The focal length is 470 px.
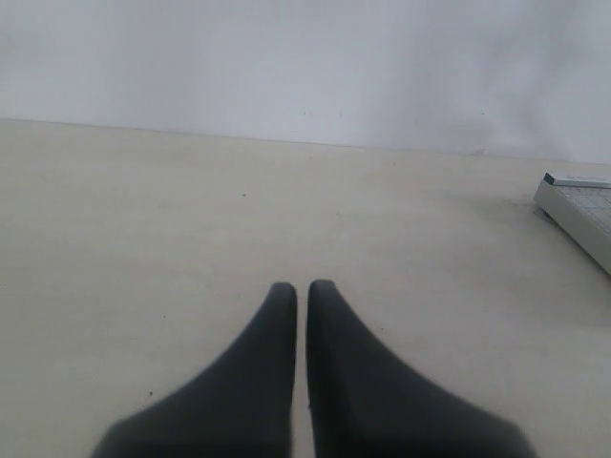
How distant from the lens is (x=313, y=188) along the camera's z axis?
55.8 centimetres

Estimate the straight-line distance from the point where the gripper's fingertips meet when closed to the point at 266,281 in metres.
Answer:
0.288

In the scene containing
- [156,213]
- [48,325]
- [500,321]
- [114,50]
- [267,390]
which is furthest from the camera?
[114,50]

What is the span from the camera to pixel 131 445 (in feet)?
0.167

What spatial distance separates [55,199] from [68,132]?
0.170 m

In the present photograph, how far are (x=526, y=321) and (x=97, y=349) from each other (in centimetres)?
33.8

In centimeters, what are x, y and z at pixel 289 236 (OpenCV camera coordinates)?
(-1.4, 2.8, 46.6)

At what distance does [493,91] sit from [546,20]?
0.104 metres

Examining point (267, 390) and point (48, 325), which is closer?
point (267, 390)

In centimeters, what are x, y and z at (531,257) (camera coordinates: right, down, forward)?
(23.5, 5.1, 48.9)

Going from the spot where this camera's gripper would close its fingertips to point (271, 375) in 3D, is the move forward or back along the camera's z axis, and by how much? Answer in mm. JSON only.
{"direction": "back", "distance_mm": 48}

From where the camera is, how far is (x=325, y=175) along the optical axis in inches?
23.40

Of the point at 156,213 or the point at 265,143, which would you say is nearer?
the point at 156,213

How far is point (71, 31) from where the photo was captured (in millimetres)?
569

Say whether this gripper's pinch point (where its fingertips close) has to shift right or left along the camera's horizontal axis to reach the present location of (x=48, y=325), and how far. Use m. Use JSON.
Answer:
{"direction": "left", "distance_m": 0.181}

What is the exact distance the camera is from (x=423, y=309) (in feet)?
1.313

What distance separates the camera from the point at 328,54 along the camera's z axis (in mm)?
611

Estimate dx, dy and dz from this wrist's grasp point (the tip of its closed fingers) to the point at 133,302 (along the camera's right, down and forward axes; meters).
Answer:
(-0.132, 0.041, 0.242)

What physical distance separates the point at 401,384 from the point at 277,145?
598 mm

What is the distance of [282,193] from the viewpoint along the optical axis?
0.539 metres

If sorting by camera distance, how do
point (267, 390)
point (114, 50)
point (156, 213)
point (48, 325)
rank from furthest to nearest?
point (114, 50)
point (156, 213)
point (48, 325)
point (267, 390)

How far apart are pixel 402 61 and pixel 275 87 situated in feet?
0.562

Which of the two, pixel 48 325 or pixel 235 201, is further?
pixel 235 201

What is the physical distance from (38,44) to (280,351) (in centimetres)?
62.7

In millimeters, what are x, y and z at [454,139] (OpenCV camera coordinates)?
(223, -100, 696)

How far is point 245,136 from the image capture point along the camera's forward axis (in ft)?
2.184

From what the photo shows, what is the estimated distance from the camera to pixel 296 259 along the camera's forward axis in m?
0.436
